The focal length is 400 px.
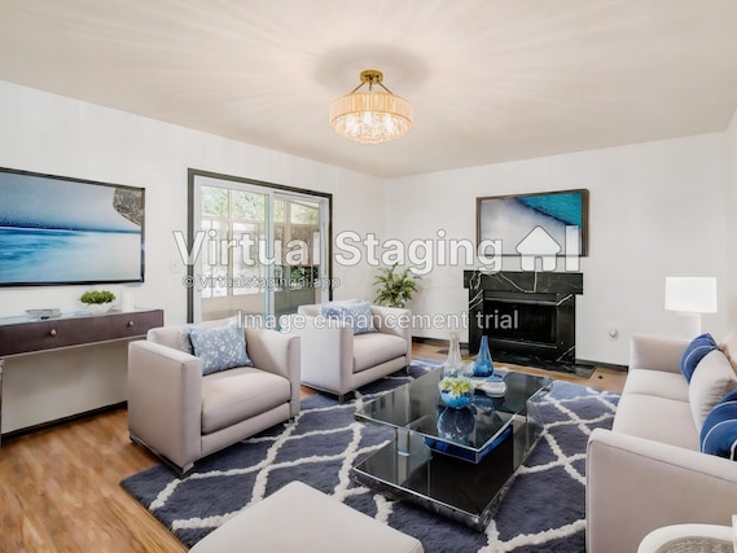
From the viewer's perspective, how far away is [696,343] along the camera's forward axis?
258 centimetres

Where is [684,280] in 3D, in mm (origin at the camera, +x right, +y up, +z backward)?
(2605, -32, -3226)

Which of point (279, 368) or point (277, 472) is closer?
point (277, 472)

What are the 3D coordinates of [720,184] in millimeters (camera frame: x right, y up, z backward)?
(3496, 912, -3875)

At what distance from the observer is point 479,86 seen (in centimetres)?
287

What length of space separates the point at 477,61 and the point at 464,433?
2237 millimetres

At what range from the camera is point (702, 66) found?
2543 millimetres

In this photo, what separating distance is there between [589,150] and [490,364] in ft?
10.3

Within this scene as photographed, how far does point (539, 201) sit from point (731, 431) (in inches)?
156

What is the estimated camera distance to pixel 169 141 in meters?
3.78

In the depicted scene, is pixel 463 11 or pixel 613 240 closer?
pixel 463 11

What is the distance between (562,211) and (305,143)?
3.11 m

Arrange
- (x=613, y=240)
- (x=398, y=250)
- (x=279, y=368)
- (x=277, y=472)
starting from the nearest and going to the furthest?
(x=277, y=472)
(x=279, y=368)
(x=613, y=240)
(x=398, y=250)

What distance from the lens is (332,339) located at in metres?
3.55

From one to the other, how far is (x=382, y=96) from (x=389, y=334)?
8.47 feet

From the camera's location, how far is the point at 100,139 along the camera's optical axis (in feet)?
11.0

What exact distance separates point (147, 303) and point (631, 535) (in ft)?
12.3

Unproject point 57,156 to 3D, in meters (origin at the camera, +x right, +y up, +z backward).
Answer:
(-2.37, 0.92, -3.13)

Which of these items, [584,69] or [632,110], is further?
[632,110]

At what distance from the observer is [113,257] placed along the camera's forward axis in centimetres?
342

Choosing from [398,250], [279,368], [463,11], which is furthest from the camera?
[398,250]

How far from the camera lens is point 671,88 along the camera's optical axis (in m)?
2.88

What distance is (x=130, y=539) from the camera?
185 centimetres
